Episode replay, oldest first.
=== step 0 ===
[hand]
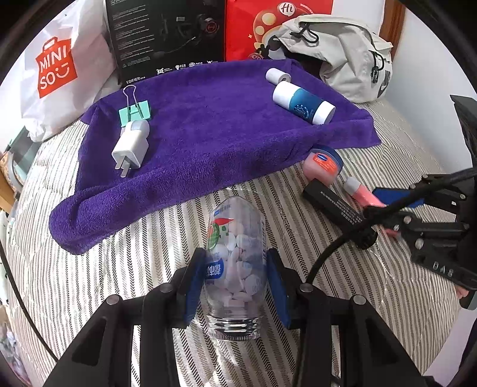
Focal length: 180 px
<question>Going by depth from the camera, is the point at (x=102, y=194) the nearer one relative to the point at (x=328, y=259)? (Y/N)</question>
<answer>Y</answer>
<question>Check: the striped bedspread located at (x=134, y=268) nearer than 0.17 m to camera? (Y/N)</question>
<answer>Y</answer>
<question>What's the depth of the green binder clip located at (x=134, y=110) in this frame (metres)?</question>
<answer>I'd say 0.182 m.</answer>
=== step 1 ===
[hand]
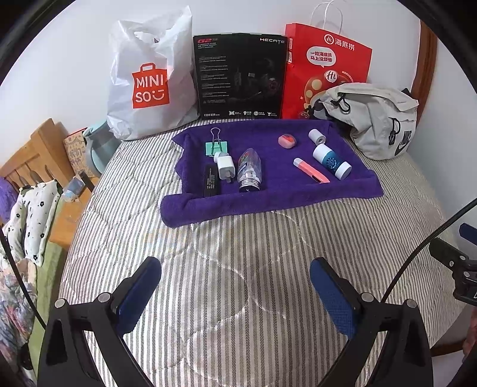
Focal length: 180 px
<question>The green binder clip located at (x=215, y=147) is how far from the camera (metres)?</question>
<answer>Somewhere near 0.335 m.</answer>
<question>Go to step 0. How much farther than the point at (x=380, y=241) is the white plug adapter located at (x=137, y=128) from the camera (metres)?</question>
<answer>My estimate is 0.029 m.</answer>
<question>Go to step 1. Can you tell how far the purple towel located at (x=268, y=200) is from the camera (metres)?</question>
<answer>Depth: 0.250 m.</answer>
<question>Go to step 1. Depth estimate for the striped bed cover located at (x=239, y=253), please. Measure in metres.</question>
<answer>The camera is 0.232 m from the striped bed cover located at (x=239, y=253).</answer>
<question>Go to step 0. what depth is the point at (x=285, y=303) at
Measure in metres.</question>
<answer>0.071 m or so.</answer>
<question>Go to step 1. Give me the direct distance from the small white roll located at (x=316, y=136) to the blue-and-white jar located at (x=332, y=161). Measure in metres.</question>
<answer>Around 0.092 m.</answer>
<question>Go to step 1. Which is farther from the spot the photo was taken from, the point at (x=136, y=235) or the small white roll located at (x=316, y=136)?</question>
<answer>The small white roll located at (x=316, y=136) is further.</answer>
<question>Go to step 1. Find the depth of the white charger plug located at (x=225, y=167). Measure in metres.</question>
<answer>Its depth is about 0.286 m.</answer>
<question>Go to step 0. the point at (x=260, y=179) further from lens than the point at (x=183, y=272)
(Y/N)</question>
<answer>Y</answer>
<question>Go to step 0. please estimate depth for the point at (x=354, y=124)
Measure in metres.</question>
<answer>It's 0.157 m away.</answer>
